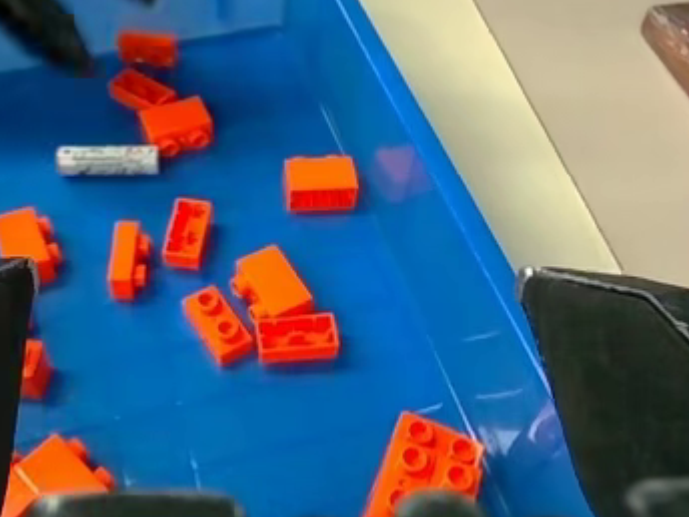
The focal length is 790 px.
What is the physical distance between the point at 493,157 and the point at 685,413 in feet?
1.04

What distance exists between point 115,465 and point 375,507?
0.09 m

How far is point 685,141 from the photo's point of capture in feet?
1.34

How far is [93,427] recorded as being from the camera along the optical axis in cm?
27.3

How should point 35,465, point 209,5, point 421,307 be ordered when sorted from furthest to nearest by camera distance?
1. point 209,5
2. point 421,307
3. point 35,465

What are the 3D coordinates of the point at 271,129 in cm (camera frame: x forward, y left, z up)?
(37.8, 3.5, 6.2)

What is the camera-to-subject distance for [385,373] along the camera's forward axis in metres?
0.30

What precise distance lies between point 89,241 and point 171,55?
0.387 ft

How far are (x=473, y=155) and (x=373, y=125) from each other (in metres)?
0.07

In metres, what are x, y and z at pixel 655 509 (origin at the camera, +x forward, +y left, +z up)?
(0.055, -0.020, -0.017)

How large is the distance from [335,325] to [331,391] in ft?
0.08

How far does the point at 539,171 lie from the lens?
15.11 inches

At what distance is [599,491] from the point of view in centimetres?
8.7

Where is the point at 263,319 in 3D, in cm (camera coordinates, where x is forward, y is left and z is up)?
(29.5, 3.1, -2.3)

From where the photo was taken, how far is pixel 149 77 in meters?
0.39

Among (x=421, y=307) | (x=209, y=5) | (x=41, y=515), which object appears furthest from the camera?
(x=209, y=5)

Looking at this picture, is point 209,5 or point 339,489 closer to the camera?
point 339,489

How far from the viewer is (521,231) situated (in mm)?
355

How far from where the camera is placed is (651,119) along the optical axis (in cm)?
41.8

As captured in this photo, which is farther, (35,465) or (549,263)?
(549,263)

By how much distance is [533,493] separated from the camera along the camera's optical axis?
258mm

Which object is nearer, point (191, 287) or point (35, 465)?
point (35, 465)

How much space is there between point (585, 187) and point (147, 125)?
0.665ft
